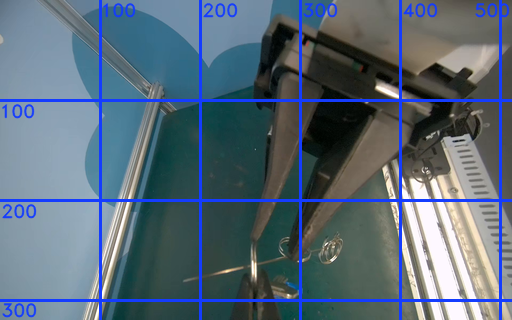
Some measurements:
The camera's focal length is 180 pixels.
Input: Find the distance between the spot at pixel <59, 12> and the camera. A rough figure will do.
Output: That's 45 cm.
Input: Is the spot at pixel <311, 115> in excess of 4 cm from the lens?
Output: Yes
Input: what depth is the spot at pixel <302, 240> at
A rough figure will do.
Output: I'd say 9 cm.
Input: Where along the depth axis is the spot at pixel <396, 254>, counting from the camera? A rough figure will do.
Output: The spot at pixel <396, 254> sits about 33 cm away.
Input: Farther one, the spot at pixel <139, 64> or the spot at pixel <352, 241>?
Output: The spot at pixel <139, 64> is farther.
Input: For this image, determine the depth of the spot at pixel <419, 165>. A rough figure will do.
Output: About 36 cm from the camera.
